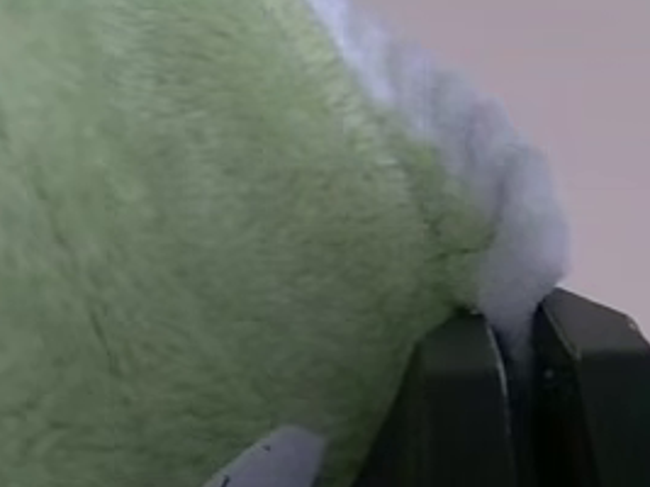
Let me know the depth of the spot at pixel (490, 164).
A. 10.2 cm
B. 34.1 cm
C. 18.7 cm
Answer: A
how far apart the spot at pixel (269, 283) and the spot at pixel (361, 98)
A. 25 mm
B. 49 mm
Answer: A
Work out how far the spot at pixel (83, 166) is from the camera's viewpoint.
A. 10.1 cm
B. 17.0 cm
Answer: A
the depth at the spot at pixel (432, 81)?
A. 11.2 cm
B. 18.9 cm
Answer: A
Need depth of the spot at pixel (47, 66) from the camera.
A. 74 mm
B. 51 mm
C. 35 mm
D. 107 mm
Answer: D
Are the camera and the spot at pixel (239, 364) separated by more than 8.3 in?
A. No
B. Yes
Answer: A
